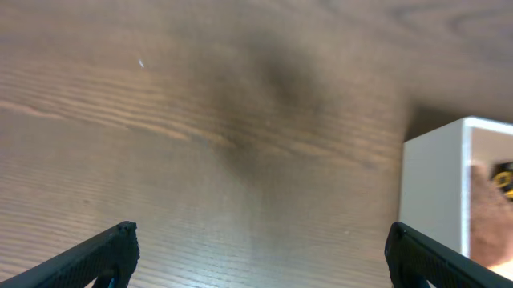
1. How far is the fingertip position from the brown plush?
26.3 centimetres
